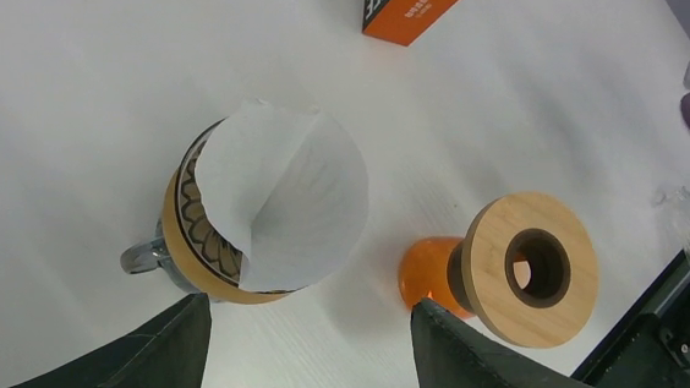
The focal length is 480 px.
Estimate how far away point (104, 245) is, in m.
0.402
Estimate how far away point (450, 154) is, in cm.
51.7
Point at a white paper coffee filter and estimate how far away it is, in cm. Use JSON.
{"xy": [280, 174], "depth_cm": 31.6}
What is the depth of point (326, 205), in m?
0.304
